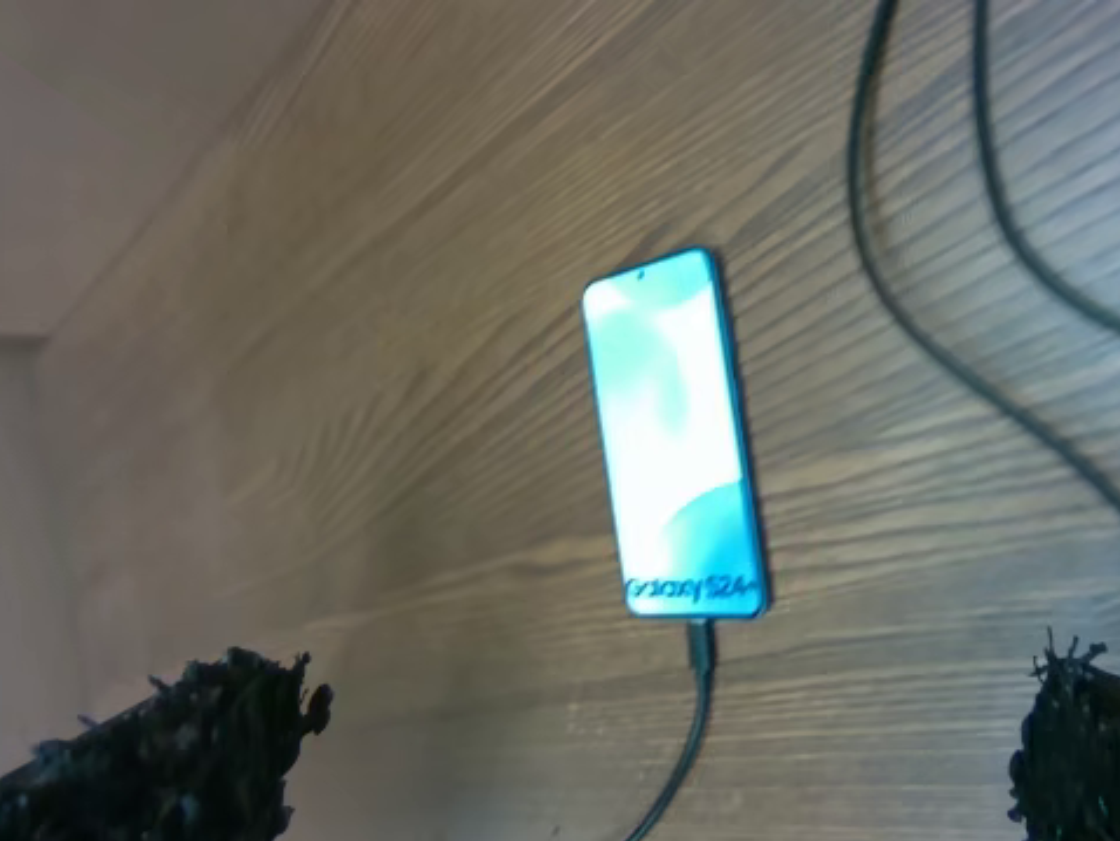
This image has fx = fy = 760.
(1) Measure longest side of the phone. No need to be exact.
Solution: 16 centimetres
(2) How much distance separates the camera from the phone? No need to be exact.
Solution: 33 centimetres
